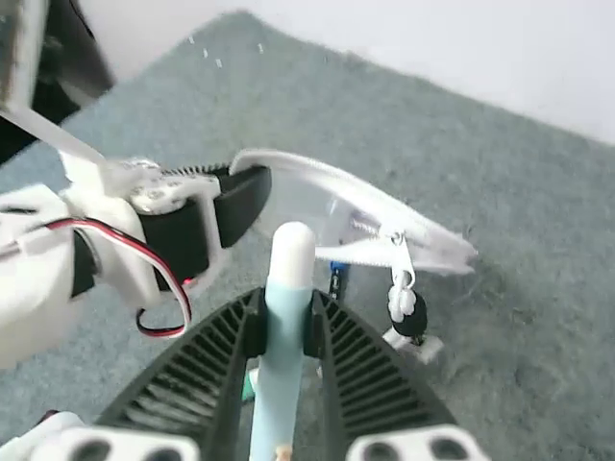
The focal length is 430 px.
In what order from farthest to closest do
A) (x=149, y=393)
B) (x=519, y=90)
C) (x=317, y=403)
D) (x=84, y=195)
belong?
(x=519, y=90) → (x=317, y=403) → (x=84, y=195) → (x=149, y=393)

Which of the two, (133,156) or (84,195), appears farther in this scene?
(133,156)

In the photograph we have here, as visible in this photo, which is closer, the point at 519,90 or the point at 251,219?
the point at 251,219

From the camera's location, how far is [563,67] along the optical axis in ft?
1.42

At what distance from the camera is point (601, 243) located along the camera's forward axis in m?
0.39

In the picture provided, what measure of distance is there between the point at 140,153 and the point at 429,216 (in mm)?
378

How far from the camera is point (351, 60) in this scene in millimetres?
604

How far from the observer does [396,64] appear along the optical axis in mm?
575

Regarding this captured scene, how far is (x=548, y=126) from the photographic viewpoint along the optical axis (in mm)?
475

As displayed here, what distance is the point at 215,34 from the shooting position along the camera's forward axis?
70.8 centimetres

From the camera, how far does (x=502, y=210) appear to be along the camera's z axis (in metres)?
0.42

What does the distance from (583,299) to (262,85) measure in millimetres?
464

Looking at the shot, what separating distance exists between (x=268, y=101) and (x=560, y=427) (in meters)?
0.48

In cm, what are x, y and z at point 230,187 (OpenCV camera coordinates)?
(-4.2, -2.1, 21.2)

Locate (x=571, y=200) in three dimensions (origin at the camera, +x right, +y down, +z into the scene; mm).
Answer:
(246, -30, 419)

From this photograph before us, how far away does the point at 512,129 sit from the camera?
1.580 feet

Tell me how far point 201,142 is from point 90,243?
39.8cm

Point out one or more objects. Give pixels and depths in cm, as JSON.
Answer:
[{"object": "stick", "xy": [285, 289], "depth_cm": 12.5}]
